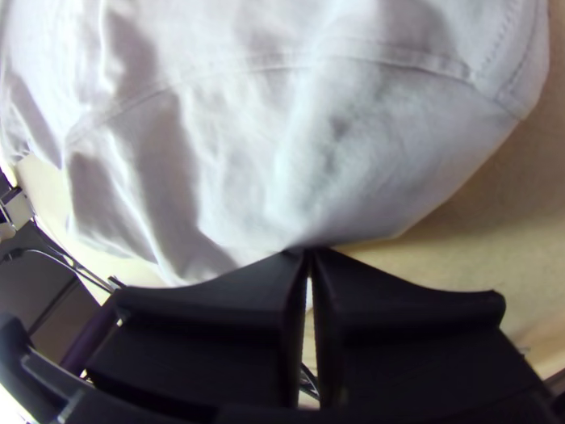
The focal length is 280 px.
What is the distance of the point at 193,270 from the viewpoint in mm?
145

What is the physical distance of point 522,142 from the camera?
59mm

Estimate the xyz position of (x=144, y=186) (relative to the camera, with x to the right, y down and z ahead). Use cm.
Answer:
(-6.2, -1.0, 11.4)

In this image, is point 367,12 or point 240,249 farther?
point 240,249

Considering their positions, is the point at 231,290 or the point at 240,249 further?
the point at 240,249

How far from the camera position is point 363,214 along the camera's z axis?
0.085 m

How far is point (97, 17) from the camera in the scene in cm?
8.0

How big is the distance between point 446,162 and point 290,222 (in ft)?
0.191

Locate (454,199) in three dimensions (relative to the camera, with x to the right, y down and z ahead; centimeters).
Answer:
(5.7, -0.3, 8.0)

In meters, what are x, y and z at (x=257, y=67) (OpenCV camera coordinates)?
(-0.008, -0.042, 0.074)

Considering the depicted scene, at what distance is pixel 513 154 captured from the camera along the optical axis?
0.062 m

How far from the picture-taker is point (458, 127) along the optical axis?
5.9 cm

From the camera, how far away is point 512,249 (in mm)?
82

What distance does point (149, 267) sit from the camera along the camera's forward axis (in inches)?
8.22

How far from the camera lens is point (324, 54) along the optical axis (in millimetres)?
63

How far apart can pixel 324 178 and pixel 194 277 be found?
0.101 metres

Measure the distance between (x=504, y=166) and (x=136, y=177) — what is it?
0.142 metres

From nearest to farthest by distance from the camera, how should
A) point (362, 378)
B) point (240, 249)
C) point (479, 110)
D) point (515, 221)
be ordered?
1. point (362, 378)
2. point (479, 110)
3. point (515, 221)
4. point (240, 249)

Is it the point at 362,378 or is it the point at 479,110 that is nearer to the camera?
the point at 362,378

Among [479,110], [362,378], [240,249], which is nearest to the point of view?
[362,378]

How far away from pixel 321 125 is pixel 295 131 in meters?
0.010

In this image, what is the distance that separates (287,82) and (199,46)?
0.109 ft

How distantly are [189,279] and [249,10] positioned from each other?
0.441 feet
